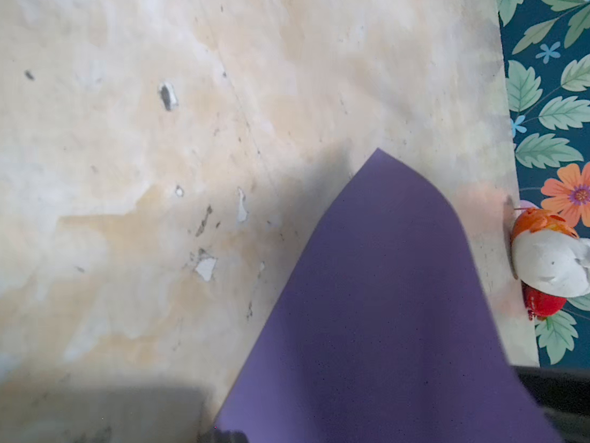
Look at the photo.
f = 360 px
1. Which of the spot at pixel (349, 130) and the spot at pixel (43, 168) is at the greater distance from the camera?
The spot at pixel (349, 130)
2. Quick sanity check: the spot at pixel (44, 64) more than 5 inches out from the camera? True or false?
False
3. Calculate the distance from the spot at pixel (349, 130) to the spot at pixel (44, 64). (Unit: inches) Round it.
5 inches
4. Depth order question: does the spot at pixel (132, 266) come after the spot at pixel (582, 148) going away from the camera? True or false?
False
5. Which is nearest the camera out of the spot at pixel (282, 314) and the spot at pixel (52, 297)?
The spot at pixel (52, 297)
